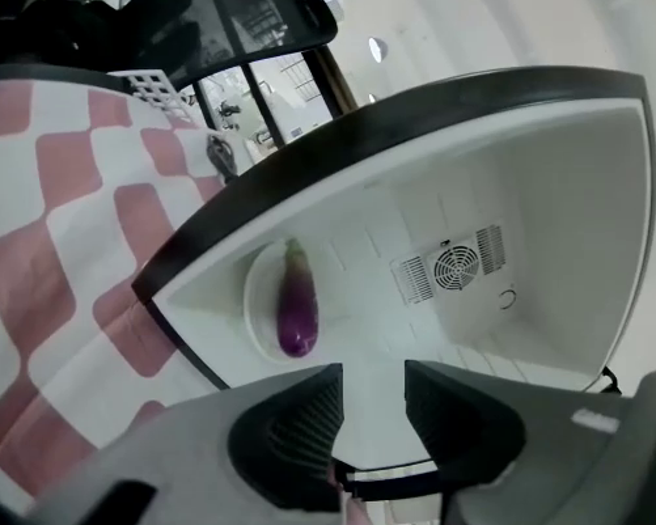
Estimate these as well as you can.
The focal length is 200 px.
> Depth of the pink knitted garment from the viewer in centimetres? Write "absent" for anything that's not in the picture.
absent
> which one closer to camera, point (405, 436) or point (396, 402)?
In the comparison between point (405, 436) and point (396, 402), the closer to the camera is point (405, 436).
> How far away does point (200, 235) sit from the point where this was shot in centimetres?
Seen from the camera, point (200, 235) lies at a depth of 11.3 centimeters.
